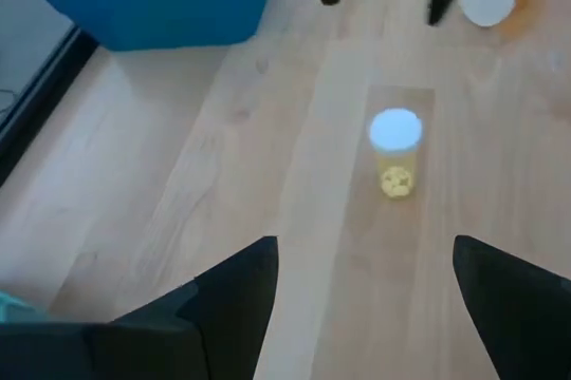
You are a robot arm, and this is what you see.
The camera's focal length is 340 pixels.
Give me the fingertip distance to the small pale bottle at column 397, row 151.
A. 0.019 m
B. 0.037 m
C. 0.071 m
C
